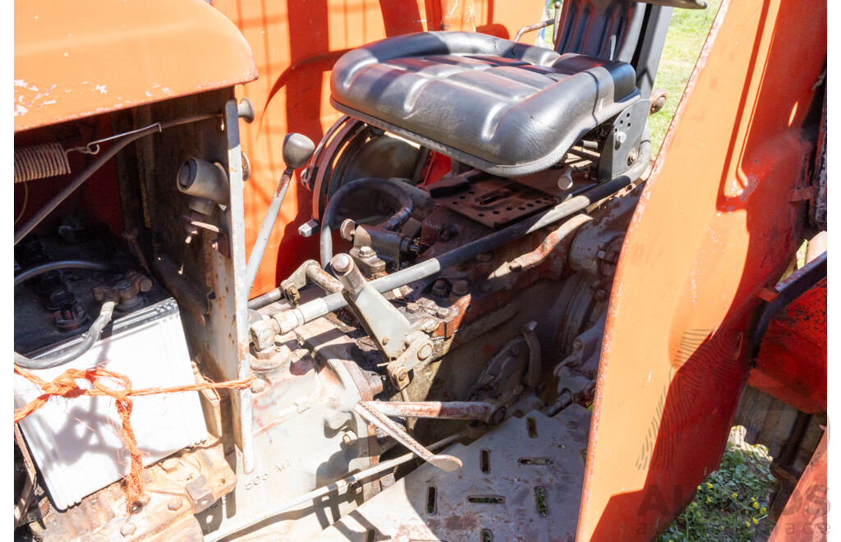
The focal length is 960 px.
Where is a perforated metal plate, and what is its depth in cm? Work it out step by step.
Pixel: (498, 202)
Edge pixels: (436, 203), (559, 200)
Size in pixels = √((559 − 436)² + (203 − 200)²) = 123 px
Physical size ≈ 22.8 cm
Depth = focal length × physical size ÷ size in pixels = 960 × 22.8 ÷ 123 = 178.0 cm
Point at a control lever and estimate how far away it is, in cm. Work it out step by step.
Pixel: (292, 163)
Edge pixels: (249, 290), (303, 135)
Size in pixels = √((303 − 249)² + (290 − 135)²) = 164 px
Physical size ≈ 23.3 cm
Depth = focal length × physical size ÷ size in pixels = 960 × 23.3 ÷ 164 = 136.4 cm
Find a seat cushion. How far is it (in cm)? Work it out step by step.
Pixel: (482, 95)
Edge pixels: (330, 82), (636, 100)
Size in pixels = √((636 − 330)² + (100 − 82)²) = 307 px
Physical size ≈ 49.2 cm
Depth = focal length × physical size ÷ size in pixels = 960 × 49.2 ÷ 307 = 153.9 cm
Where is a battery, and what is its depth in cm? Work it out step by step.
Pixel: (97, 422)
Edge pixels: (44, 480), (182, 328)
Size in pixels = √((182 − 44)² + (480 − 328)²) = 205 px
Physical size ≈ 26.8 cm
Depth = focal length × physical size ÷ size in pixels = 960 × 26.8 ÷ 205 = 125.5 cm
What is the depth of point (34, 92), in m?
0.964
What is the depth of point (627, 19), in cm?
183.5
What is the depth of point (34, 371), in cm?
115.4
